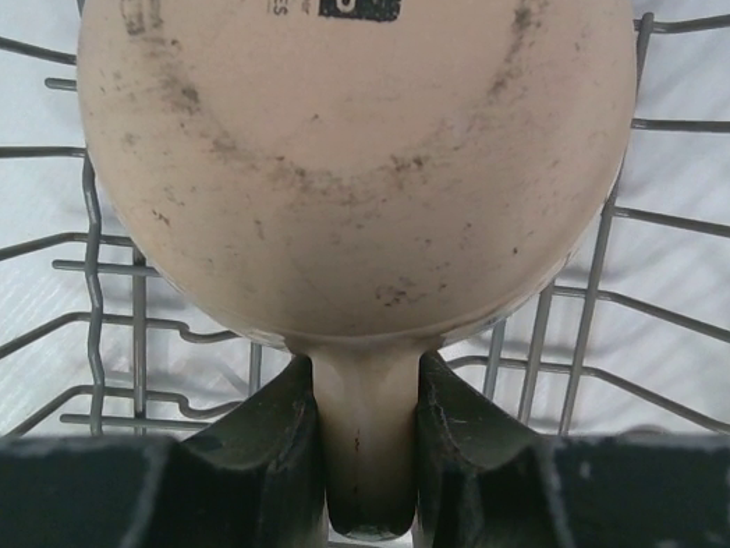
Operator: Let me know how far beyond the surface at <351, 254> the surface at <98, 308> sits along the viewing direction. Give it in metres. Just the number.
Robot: 0.11
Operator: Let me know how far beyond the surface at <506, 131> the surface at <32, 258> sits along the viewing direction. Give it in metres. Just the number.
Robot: 0.12
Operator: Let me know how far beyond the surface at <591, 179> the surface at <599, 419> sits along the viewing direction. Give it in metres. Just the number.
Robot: 0.11
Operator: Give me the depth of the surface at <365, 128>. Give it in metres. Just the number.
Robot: 0.08
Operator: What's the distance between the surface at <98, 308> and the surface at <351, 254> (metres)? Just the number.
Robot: 0.15
